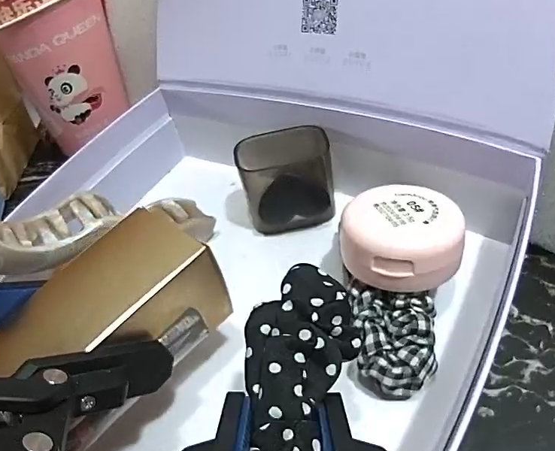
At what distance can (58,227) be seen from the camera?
0.19 meters

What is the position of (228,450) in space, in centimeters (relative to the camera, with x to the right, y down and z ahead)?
(-1.0, 4.6, 8.7)

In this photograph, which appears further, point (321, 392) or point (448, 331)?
point (448, 331)

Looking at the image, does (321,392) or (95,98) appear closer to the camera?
(321,392)

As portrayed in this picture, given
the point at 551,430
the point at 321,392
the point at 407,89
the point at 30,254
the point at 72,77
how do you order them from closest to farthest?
the point at 321,392 → the point at 551,430 → the point at 30,254 → the point at 407,89 → the point at 72,77

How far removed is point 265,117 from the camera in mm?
246

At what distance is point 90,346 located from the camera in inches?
5.18

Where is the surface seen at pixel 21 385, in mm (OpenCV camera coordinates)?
(-64, 38, 98)

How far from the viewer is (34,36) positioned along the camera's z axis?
0.25m

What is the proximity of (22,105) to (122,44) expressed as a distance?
14.1cm

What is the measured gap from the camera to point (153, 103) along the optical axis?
274 mm

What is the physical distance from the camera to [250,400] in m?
0.11

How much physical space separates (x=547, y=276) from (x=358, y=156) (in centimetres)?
11.2

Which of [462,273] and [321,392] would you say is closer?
[321,392]

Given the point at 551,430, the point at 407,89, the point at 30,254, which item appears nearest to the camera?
the point at 551,430

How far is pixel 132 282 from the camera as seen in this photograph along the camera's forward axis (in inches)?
5.78

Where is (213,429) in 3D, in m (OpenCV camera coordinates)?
(-0.026, 0.081, 0.171)

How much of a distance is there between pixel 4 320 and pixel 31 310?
1.3 centimetres

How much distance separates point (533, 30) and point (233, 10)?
0.15 meters

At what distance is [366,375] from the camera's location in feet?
0.53

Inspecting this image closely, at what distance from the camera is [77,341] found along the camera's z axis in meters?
0.14

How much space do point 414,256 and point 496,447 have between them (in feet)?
0.27

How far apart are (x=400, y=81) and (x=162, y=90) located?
14.8 cm
